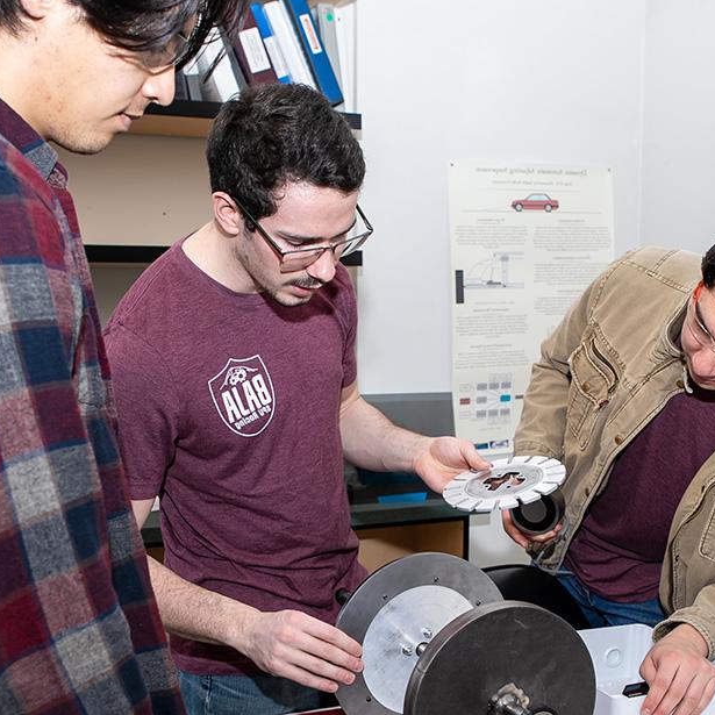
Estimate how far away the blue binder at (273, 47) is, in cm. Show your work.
Edge pixels: (254, 2), (287, 83)
Physical size: about 23.5 cm
Size in pixels = sqrt((287 - 254)^2 + (83 - 2)^2) = 87 px
Focal length: about 920 px
Depth = focal length * physical size / size in pixels = 920 * 23.5 / 87 = 248.5 cm
